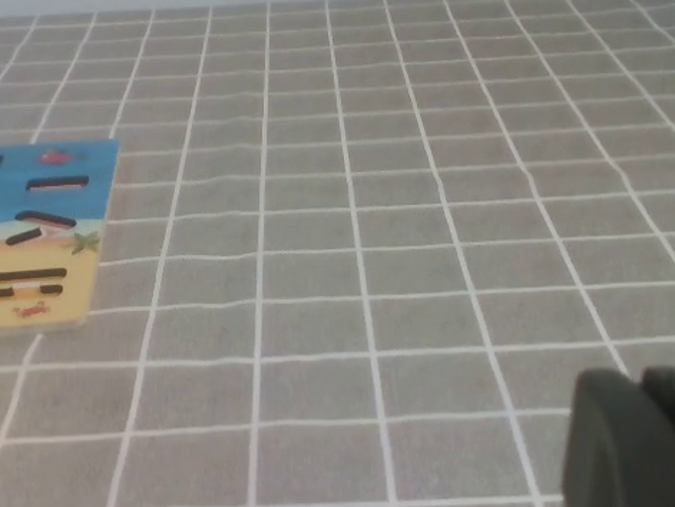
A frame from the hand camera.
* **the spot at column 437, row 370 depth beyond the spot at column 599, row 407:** 23.5 cm
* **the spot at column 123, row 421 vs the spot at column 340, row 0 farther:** the spot at column 340, row 0
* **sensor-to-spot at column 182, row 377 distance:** 34.2 cm
